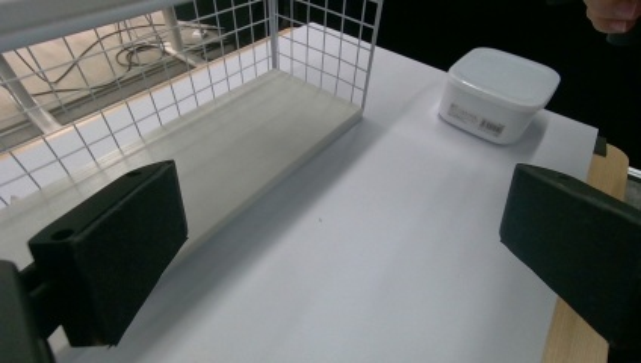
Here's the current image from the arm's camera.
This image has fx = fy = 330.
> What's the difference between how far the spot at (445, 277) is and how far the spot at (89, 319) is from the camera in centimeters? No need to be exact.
22 cm.
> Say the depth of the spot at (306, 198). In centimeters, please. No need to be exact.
33 cm.
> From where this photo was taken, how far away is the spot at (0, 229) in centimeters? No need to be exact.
27 cm.
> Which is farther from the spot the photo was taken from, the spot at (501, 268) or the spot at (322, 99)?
The spot at (322, 99).
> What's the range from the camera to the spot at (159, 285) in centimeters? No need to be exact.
26 cm.
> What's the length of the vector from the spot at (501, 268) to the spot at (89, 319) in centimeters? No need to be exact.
31 cm.
